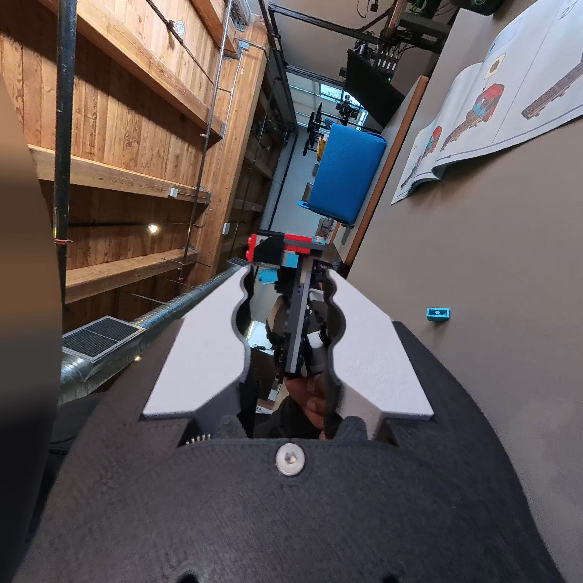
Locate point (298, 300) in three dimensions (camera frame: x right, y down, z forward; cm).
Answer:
(0.4, 0.6, 15.4)

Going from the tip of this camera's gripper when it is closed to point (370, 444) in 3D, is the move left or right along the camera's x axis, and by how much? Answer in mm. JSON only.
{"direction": "right", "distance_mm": 19}

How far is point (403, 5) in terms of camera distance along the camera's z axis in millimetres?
1885

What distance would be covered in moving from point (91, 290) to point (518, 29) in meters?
3.609

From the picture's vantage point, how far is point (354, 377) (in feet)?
0.237

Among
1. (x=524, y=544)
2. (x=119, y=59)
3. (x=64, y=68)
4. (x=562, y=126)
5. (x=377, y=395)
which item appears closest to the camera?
(x=524, y=544)

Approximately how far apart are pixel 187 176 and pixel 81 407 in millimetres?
4867

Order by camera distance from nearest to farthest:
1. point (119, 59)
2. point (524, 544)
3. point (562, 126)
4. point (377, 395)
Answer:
point (524, 544) → point (377, 395) → point (562, 126) → point (119, 59)

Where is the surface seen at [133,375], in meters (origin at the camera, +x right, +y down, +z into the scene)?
(-0.046, 0.024, 0.071)

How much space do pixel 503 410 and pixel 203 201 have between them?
5085 mm

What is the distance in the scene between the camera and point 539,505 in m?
0.098

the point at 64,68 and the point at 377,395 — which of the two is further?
the point at 64,68

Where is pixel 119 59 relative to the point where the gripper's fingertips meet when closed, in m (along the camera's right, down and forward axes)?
(-1.694, -2.273, 2.258)

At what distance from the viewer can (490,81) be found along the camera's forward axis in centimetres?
23.0

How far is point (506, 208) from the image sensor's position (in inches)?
6.87

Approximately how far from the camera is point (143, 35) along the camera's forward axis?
269.9cm

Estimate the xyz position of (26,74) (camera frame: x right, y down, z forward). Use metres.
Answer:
(-2.058, -1.688, 1.900)

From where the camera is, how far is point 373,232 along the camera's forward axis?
55.7 centimetres

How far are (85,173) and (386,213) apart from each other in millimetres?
2929

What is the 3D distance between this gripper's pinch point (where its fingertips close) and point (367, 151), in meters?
1.220

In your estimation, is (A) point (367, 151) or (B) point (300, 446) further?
(A) point (367, 151)

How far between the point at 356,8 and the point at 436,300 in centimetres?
426.8

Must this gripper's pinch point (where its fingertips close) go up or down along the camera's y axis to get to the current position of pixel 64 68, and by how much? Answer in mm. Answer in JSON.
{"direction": "up", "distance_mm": 1493}

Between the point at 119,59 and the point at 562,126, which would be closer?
the point at 562,126

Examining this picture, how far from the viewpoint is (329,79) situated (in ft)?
9.389

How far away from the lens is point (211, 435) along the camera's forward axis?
67mm

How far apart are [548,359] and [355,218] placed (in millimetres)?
1227
